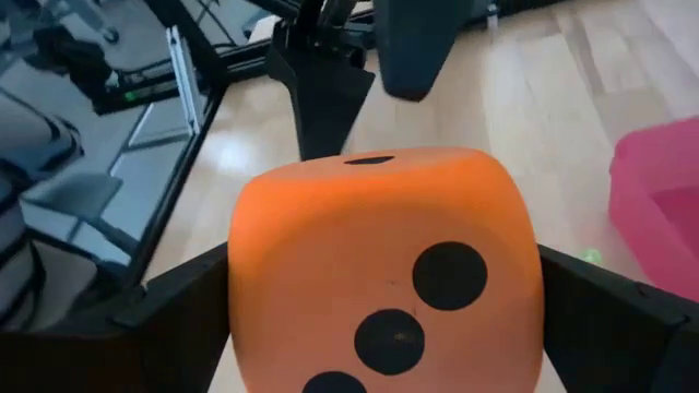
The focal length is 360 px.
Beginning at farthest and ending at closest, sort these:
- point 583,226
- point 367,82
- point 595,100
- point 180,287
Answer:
point 595,100
point 583,226
point 367,82
point 180,287

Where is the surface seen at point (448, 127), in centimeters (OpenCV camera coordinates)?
(10.3, -7.1, 36.7)

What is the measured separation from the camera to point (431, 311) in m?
0.08

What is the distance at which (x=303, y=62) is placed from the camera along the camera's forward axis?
170mm

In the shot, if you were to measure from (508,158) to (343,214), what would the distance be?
287 millimetres

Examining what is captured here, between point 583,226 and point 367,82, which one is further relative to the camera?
point 583,226

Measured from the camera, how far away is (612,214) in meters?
0.26

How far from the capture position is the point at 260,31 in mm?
610

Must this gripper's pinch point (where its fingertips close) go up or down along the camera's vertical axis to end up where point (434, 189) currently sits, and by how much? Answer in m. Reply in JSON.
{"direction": "up", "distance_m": 0.020}

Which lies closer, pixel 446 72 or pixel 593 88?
pixel 593 88

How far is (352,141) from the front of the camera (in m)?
0.40

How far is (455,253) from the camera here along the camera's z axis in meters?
0.08

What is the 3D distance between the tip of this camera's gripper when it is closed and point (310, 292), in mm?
35

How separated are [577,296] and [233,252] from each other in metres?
0.08

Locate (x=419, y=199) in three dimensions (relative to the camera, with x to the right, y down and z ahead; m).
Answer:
(0.016, 0.001, 0.078)

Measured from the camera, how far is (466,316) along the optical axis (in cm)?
8.1

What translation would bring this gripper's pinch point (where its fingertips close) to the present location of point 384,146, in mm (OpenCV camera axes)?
(28, -71, 271)

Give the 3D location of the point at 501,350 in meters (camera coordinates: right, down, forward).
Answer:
(0.036, 0.036, 0.082)

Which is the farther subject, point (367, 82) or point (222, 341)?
point (367, 82)

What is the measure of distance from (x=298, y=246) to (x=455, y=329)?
4.1 centimetres

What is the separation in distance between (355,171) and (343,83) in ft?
0.33

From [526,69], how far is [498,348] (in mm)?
375

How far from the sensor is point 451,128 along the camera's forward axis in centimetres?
36.5

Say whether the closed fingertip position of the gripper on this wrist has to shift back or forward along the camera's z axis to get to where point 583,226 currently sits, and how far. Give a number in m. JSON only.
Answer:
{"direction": "forward", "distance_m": 0.157}

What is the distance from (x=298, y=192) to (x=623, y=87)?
1.223 feet

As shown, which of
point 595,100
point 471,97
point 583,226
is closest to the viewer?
point 583,226

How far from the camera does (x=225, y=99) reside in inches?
21.69
